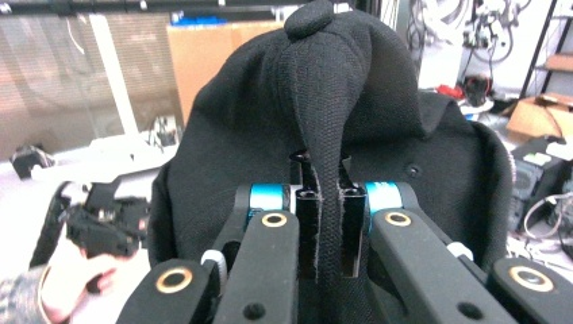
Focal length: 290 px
### Would you say the surface at x=411, y=246 or the surface at x=439, y=65 is farther from the camera?
surface at x=439, y=65

### The surface at x=520, y=97 vs the surface at x=262, y=193: is the first one farther from the camera? Write 1 for yes and 0 for no.
1

### Tell me the distance from the camera to the surface at x=477, y=101. [m]
2.71

### Looking at this photo, what's the depth of the surface at x=422, y=42? [m]
2.80

### Compute the depth of the surface at x=464, y=35 in camera coordinates. [m]
2.57

